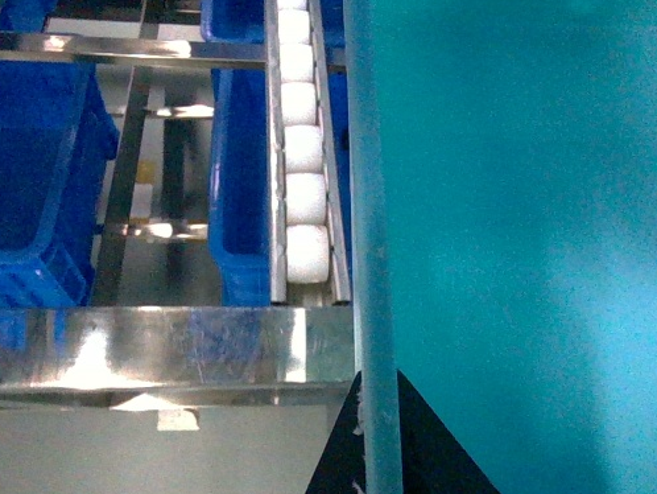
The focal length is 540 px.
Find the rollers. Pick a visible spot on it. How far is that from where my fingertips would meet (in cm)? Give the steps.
Where the fingertips would meet: pixel (374, 392), depth ≈ 10.0 cm
Rollers: pixel (302, 140), depth ≈ 33.3 cm
Ahead = object depth - fingertip depth = 33.3 - 10.0 = 23.3 cm
Right of the fingertips ≈ -2.4 cm
Down from the fingertips ≈ -10.3 cm
Distance = √(ahead² + right² + down²) = √(23.3² + (-2.4)² + (-10.3)²) = 25.6 cm
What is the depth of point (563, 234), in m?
0.178
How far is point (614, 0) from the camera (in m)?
0.193
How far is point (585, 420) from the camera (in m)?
0.161
